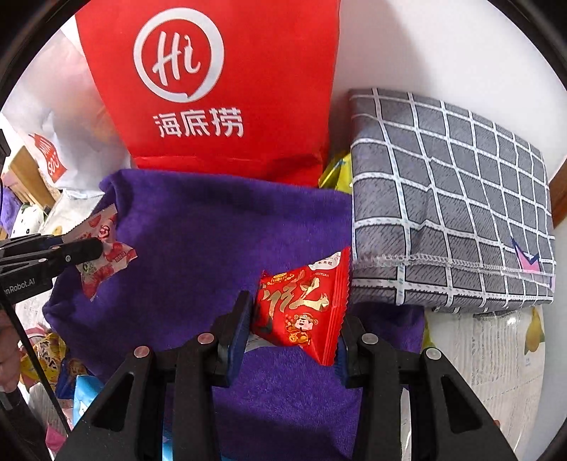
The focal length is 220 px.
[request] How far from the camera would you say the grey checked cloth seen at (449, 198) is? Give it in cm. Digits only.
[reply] 15.1
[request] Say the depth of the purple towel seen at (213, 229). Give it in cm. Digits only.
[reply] 19.7
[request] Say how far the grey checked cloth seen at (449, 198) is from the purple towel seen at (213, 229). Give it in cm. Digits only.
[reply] 21.8
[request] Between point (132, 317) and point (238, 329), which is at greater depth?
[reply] point (132, 317)
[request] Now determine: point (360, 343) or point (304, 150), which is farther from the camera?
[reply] point (304, 150)
